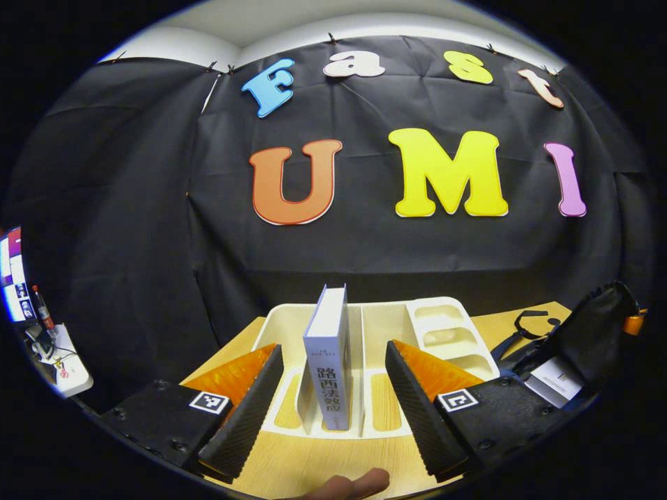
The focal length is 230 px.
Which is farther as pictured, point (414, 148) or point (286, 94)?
point (286, 94)

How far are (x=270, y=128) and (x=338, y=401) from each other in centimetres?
84.1

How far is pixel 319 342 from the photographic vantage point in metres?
0.18

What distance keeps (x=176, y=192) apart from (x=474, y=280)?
1059 mm

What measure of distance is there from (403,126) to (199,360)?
3.945 feet

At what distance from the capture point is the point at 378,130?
1.837ft

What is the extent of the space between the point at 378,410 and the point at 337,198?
0.59 meters

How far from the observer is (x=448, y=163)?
20.43 inches

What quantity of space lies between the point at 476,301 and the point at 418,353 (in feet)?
2.00

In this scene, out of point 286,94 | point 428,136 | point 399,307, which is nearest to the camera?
point 399,307

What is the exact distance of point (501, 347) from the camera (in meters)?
0.37

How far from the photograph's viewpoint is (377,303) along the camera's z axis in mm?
375

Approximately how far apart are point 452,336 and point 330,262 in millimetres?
419

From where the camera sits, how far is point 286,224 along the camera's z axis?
25.61 inches

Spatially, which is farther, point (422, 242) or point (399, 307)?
point (422, 242)

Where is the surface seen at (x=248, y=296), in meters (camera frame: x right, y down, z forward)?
(-0.304, 0.189, 0.731)

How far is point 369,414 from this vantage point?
27.0cm

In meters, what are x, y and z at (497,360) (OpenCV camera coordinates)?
(0.352, 0.266, 0.314)

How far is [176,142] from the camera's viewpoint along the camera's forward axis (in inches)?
23.48

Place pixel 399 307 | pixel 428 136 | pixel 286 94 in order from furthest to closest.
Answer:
1. pixel 286 94
2. pixel 428 136
3. pixel 399 307

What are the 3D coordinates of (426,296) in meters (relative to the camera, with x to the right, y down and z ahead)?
(0.274, 0.153, 0.592)

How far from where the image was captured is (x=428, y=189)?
55.1cm
